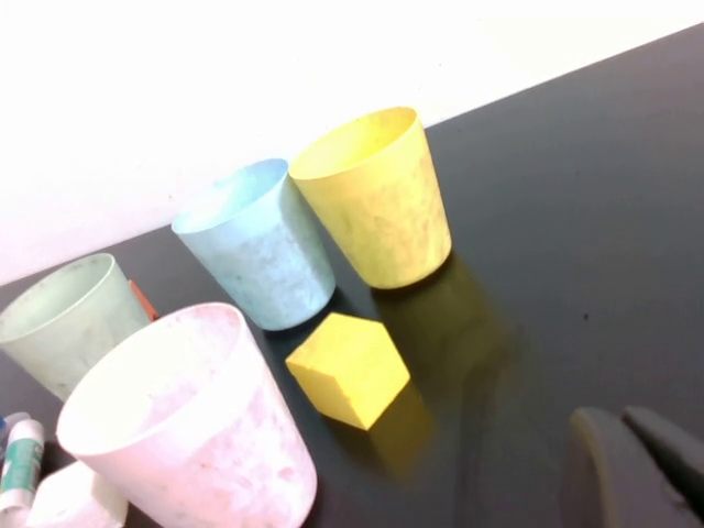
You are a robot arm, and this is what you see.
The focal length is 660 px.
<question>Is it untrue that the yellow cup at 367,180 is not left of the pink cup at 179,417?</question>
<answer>no</answer>
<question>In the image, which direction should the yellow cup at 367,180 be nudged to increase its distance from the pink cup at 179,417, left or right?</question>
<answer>right</answer>
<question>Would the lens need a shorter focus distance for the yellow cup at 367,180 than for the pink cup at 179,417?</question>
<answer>no</answer>
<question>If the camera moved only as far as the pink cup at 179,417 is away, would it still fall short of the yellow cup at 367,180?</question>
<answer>yes</answer>
